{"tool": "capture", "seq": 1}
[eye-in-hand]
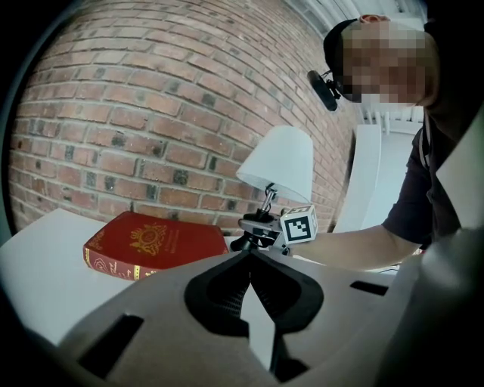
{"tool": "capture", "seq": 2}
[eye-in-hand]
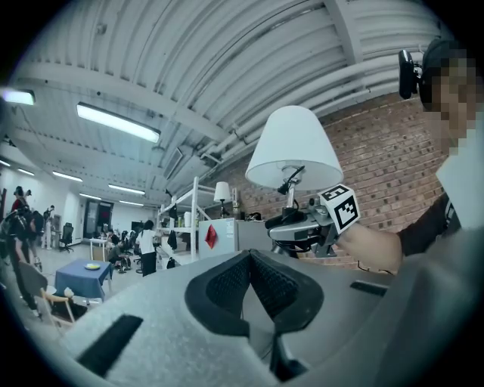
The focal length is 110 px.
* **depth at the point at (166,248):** 1816 mm.
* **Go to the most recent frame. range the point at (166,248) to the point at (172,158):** 1709 mm.
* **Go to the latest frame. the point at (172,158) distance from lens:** 1818 mm.
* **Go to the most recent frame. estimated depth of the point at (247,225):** 863 mm.
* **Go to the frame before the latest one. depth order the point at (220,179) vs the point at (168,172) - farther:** The point at (220,179).
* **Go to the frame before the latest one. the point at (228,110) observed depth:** 299 mm.
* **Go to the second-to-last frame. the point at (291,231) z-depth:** 234 mm.
